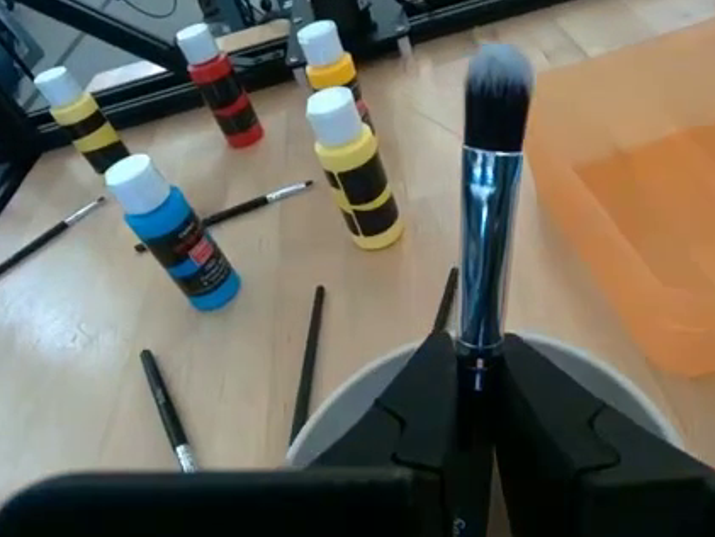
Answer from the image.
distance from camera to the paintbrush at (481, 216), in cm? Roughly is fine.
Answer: 8 cm
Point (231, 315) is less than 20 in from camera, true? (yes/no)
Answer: yes
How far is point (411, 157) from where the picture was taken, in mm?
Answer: 414 mm
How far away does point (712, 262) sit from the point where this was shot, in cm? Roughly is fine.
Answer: 26 cm
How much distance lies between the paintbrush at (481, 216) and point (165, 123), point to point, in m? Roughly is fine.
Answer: 0.57 m
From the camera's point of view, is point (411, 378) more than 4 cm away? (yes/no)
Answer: yes
